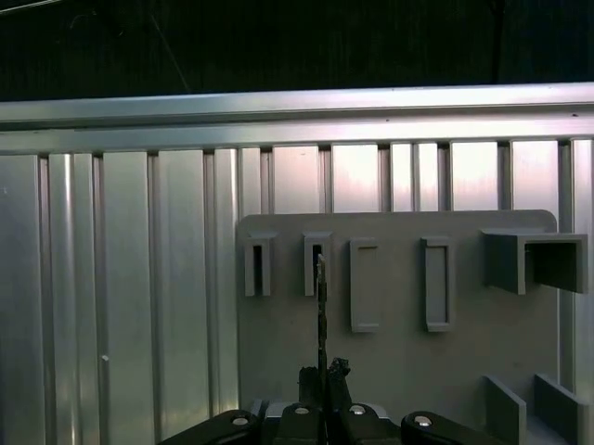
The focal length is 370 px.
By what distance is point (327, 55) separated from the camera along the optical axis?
1.06 m

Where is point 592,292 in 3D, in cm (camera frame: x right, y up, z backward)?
(19.7, -4.3, -24.2)

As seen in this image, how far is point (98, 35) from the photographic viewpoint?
3.583 feet

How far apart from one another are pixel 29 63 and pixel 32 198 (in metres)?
1.16

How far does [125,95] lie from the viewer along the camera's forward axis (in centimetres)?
109.3

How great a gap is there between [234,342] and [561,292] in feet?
0.73

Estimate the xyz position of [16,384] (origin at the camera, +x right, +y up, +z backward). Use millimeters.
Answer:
(-199, -112, -259)

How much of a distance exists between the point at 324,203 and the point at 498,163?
12.1 cm

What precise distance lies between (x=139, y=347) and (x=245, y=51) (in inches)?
39.69

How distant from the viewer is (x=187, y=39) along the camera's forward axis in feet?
3.53

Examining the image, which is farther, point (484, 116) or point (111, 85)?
point (111, 85)

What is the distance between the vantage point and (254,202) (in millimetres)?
251

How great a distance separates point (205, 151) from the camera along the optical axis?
25.5 centimetres

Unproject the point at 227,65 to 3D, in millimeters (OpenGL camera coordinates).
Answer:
(-198, 474, -1069)

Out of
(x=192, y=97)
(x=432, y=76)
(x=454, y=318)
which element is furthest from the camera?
(x=432, y=76)

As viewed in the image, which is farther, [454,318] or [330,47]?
[330,47]

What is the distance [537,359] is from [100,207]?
1.027 ft

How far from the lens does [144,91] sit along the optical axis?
1.08 metres

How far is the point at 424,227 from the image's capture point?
24.1cm

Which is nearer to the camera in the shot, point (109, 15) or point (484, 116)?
point (484, 116)

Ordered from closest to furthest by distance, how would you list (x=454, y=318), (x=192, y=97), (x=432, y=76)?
(x=454, y=318) → (x=192, y=97) → (x=432, y=76)

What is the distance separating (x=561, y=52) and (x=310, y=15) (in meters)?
0.72

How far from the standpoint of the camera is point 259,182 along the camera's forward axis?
0.25 m
